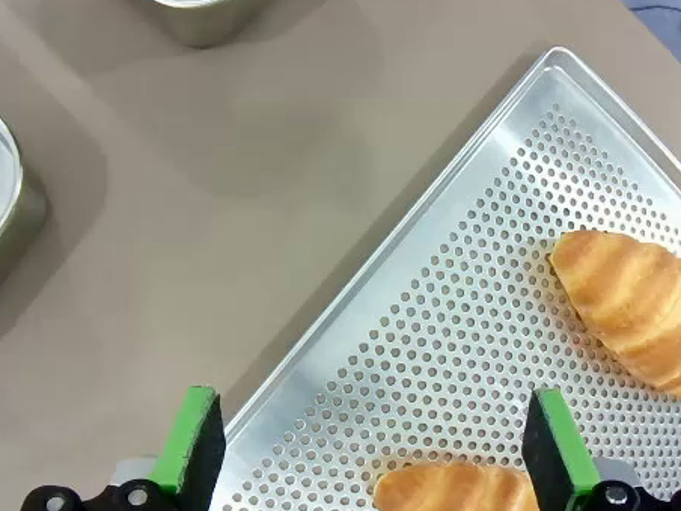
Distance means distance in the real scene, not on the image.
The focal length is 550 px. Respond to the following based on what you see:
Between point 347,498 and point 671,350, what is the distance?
0.596 feet

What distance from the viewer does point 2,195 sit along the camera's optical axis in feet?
0.809

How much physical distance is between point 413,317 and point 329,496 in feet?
0.330

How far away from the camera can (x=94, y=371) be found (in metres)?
0.248

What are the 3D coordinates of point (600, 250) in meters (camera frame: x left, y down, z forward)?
(-0.131, -0.001, 0.254)

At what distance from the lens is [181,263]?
0.851 feet

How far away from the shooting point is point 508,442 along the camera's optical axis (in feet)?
0.885

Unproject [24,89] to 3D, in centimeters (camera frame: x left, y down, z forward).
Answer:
(17.6, -8.8, 25.6)

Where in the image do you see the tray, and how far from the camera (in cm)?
(396, 311), 26.9 cm

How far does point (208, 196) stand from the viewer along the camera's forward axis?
26.4 centimetres

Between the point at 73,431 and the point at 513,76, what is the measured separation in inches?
12.11

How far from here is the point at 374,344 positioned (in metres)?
0.266

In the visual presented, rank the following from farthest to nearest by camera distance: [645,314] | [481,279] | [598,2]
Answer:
[598,2], [481,279], [645,314]

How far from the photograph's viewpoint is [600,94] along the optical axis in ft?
0.962

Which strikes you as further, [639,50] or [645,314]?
[639,50]

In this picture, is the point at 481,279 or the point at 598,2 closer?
the point at 481,279

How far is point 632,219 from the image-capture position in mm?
294

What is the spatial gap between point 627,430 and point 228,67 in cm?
30.5
